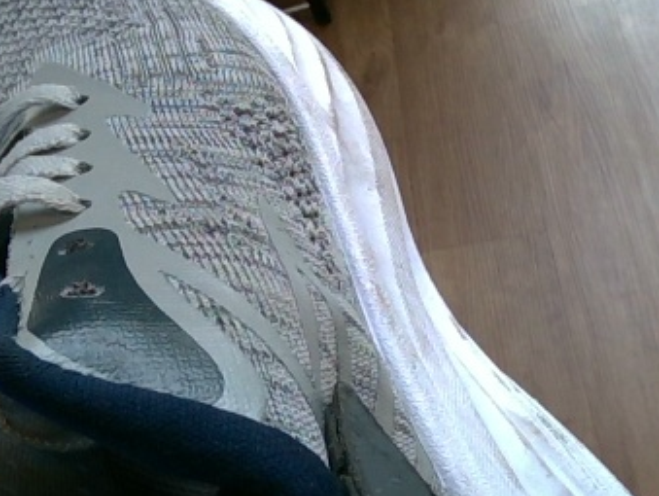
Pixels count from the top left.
Operator: The surface at [302, 458] to the surface at [364, 131], how far? Report lengths in cm. Round it.
Robot: 12
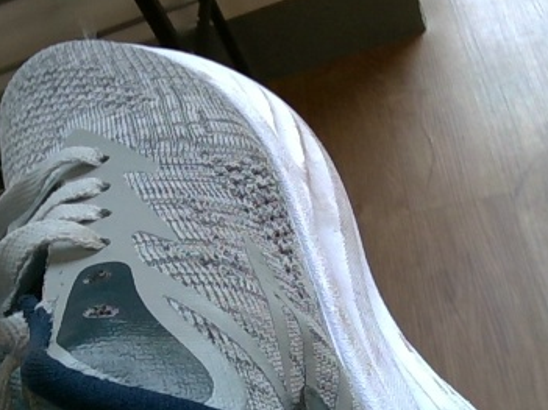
Operator: The surface at [506, 401] to the surface at [110, 234], how far? Report lengths in cm. Round it.
Robot: 54
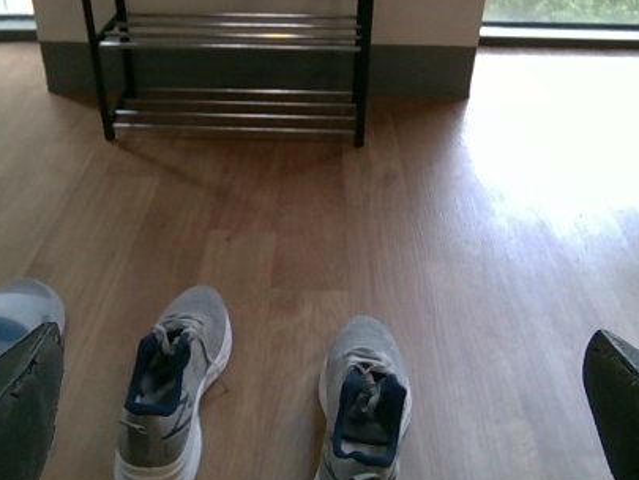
Operator: The surface at [601, 65] to the surface at [237, 417], how far? Report lengths in cm. Round it.
Robot: 140
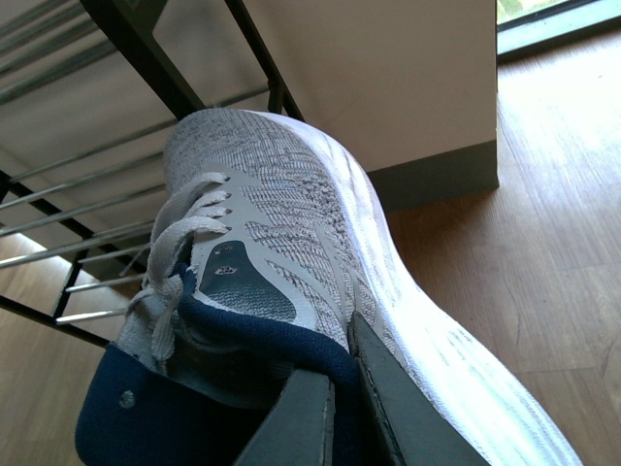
Operator: The surface at [569, 243] to the surface at [547, 30], how far? Report lengths in cm. Round it.
Robot: 45
